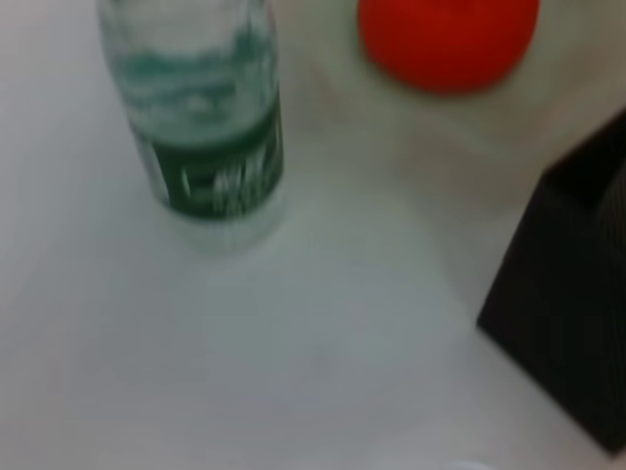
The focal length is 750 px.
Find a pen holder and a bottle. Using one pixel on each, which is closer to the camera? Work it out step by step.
Pen holder: at (609, 315), depth: about 23.3 cm
Bottle: at (199, 116), depth: about 25.9 cm
Comparison: 23.3 < 25.9
Closer to the camera: pen holder
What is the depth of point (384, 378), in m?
0.306
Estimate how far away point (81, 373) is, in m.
0.310
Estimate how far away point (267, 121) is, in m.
0.278
